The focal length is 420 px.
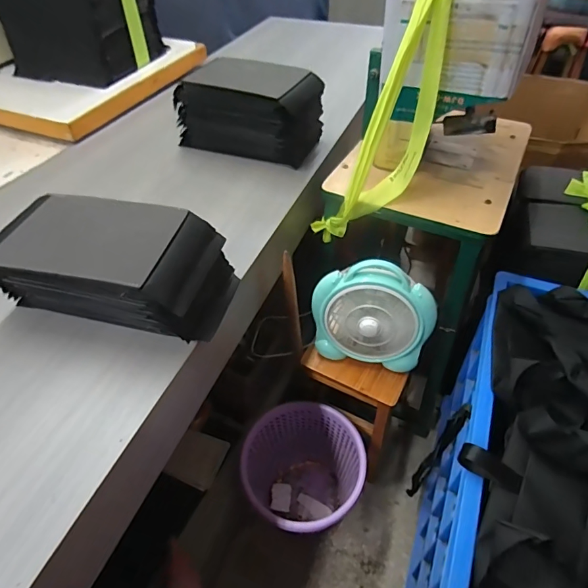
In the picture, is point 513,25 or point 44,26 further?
point 44,26

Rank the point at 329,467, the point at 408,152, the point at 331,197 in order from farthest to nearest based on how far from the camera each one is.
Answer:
the point at 329,467, the point at 331,197, the point at 408,152

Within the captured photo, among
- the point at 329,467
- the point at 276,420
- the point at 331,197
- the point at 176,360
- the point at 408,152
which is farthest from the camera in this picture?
the point at 329,467

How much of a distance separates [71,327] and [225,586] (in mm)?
756

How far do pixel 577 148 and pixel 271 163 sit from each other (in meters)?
0.970

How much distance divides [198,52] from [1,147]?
0.631 metres

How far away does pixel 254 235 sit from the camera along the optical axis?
29.52 inches

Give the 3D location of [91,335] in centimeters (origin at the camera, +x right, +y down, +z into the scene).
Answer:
(-28.5, 5.8, 58.9)

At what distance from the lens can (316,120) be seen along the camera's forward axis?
903mm

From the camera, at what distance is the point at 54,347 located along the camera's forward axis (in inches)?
22.99

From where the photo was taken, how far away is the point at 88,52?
1054 millimetres

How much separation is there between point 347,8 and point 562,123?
1224 millimetres

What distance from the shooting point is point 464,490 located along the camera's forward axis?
58.1cm

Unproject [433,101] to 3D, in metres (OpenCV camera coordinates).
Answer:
(0.234, -0.322, 0.698)

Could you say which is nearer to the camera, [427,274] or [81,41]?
[81,41]

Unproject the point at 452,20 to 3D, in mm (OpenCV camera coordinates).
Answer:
(245, -424, 647)

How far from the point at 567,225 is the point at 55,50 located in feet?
4.284

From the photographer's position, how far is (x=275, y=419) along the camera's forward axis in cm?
101.0

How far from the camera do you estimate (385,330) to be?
83.0 cm

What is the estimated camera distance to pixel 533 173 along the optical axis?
39.63 inches

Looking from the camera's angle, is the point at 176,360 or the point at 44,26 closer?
the point at 176,360

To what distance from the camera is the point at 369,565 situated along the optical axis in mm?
1013

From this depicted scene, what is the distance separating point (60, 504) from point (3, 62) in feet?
4.037
